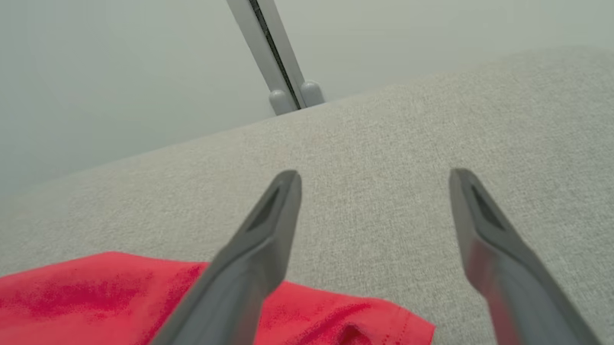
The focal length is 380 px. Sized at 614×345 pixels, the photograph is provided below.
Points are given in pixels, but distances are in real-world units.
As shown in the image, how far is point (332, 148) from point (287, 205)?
245 millimetres

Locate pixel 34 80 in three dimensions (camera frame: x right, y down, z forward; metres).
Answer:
(-0.548, -0.189, 0.826)

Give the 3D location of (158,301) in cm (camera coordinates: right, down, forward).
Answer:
(-8.1, 7.1, 22.6)

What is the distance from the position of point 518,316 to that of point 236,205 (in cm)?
27.5

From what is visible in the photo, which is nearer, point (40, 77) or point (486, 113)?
point (486, 113)

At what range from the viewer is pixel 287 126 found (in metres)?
0.407

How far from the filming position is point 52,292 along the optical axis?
11.08 inches

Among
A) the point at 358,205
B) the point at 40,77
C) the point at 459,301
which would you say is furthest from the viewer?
the point at 40,77

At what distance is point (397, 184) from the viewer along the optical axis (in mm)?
275

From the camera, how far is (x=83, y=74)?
0.810 metres

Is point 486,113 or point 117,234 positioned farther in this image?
point 117,234

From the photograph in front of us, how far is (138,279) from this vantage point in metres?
0.246

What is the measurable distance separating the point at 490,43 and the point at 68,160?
973mm

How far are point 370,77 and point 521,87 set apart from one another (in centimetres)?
45.9

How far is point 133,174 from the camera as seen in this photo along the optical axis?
440 millimetres

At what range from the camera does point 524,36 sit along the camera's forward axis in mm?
671

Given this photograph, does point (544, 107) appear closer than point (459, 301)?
No

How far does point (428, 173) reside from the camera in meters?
0.273

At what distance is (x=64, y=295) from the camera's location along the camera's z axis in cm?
27.5

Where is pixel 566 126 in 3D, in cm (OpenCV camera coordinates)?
(19.8, -3.5, 26.3)

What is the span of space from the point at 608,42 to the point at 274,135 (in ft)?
2.336

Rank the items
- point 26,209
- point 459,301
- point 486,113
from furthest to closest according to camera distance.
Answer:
point 26,209 → point 486,113 → point 459,301

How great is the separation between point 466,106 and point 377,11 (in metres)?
0.424
